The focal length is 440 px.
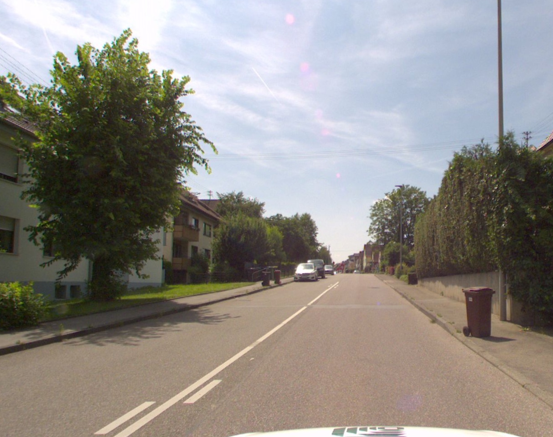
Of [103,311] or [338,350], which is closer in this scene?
[338,350]

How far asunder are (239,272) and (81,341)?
30.2m

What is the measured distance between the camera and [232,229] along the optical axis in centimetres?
3888

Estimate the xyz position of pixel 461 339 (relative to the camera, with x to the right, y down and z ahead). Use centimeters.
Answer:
(357, 230, 787)

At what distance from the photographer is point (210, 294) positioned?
20872 millimetres

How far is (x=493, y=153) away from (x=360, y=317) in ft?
18.1

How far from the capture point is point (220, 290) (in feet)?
76.9

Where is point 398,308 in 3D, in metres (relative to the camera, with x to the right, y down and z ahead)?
(4.10, 2.95, 14.05)

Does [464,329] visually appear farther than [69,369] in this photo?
Yes

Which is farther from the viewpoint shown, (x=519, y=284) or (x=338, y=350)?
(x=519, y=284)

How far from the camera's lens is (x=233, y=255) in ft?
126

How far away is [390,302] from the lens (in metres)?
16.1

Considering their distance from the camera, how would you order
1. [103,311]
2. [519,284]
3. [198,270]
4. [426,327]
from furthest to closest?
[198,270]
[103,311]
[426,327]
[519,284]

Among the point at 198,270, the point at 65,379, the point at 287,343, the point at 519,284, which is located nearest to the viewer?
the point at 65,379

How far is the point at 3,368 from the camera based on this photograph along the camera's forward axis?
23.9 feet

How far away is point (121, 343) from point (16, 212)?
12.6m

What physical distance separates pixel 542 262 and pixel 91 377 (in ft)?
28.4

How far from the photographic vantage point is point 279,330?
9.89 metres

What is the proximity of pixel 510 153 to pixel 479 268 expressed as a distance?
3829 mm

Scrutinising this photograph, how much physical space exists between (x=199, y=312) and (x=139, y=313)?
5.62 feet

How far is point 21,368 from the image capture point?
7199 millimetres

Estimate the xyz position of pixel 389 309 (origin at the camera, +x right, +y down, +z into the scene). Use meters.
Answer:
(3.70, 2.92, 13.75)

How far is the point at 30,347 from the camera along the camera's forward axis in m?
9.12
